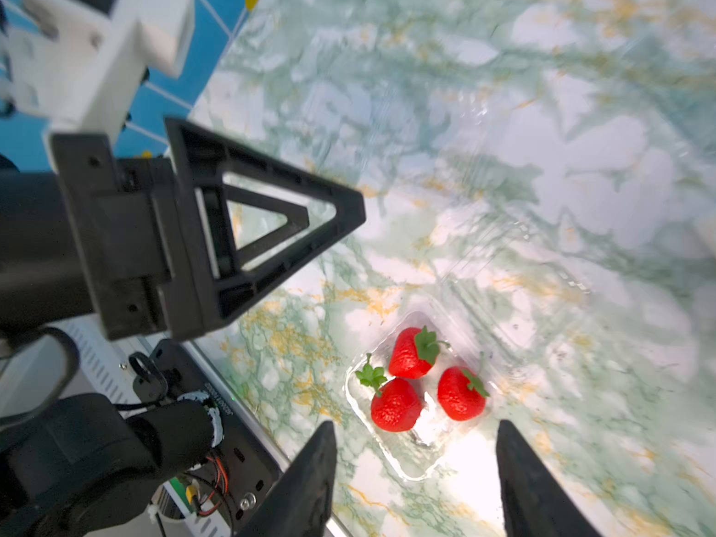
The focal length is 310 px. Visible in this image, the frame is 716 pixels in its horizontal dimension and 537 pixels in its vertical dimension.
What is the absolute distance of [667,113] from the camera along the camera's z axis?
0.212 m

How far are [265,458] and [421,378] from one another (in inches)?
7.04

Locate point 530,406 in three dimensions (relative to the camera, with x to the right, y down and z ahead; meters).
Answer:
(0.142, 0.106, 0.234)

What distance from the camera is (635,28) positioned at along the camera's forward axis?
8.93 inches

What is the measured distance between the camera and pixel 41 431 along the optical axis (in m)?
0.249

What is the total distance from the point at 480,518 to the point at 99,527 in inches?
11.20

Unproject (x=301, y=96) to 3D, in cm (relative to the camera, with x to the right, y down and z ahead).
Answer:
(-5.9, -18.1, 35.7)

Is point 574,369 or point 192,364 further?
point 192,364

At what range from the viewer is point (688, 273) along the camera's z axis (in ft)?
0.649

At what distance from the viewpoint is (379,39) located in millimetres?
324

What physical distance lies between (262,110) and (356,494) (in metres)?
0.389

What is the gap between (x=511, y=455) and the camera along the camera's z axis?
7.5 cm

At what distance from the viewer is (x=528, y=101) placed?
25.6 cm

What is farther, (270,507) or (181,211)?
(181,211)

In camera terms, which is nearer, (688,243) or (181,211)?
(181,211)

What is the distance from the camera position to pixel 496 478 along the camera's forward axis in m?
0.239

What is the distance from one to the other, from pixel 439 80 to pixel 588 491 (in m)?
0.356
